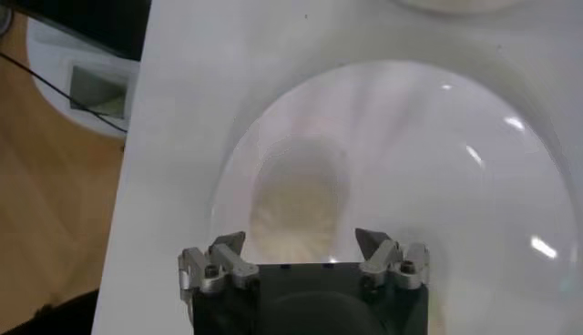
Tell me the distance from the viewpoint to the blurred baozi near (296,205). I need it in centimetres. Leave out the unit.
28.6
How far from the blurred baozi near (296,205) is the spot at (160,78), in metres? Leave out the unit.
0.188
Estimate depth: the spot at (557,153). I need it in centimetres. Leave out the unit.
28.3
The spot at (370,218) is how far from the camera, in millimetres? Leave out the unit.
288
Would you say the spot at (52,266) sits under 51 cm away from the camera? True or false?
False.
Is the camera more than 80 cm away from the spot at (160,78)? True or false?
False.
